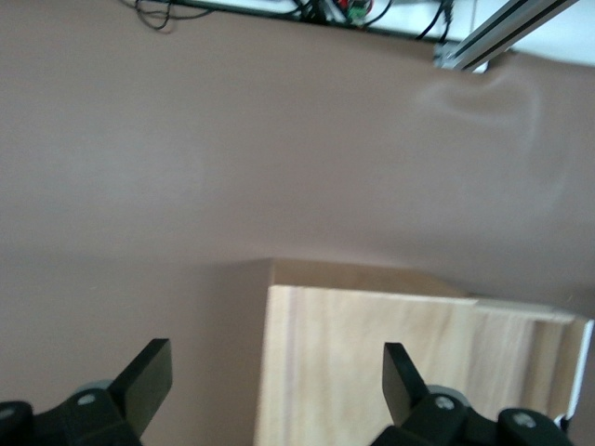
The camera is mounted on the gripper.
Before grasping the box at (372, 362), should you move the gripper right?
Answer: yes
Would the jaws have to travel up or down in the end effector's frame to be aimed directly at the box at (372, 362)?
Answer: down
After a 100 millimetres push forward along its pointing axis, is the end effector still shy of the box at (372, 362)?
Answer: yes
